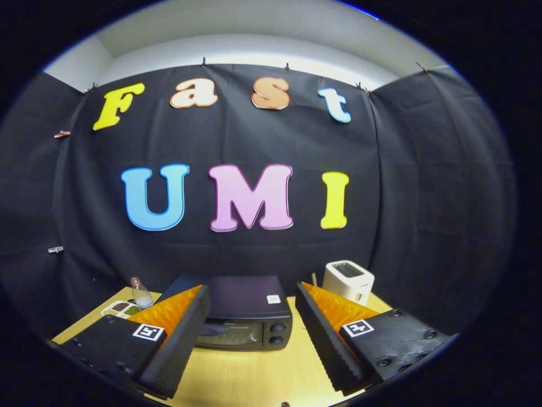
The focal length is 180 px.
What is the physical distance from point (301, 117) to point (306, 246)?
0.757 meters

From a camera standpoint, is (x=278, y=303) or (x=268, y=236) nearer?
(x=278, y=303)

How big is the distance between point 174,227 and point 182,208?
0.107 m

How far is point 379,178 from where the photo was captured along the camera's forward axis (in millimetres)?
957

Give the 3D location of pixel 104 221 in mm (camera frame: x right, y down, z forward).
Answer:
(-834, 103, 621)

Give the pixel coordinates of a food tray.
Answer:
[121,308]

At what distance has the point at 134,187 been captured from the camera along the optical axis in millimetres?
670

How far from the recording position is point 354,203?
91.2 cm

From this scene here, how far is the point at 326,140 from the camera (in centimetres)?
87.8

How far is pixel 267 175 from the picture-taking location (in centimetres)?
80.6

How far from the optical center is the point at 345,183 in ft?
2.941

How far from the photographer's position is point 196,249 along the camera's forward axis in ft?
2.433

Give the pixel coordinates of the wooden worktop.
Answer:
[248,376]

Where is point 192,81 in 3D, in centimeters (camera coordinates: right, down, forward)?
(-40.9, -78.3, 70.7)

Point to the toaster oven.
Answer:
[248, 316]

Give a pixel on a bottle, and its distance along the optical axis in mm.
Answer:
(140, 293), 413 mm

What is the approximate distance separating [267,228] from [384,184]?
0.762m

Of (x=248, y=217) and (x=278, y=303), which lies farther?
(x=248, y=217)

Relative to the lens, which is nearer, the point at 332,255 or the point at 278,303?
the point at 278,303

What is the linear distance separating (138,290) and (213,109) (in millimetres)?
943

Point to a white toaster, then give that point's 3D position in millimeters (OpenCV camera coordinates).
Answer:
[348, 281], at (279, 306, 538)

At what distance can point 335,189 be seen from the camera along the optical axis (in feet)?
2.897
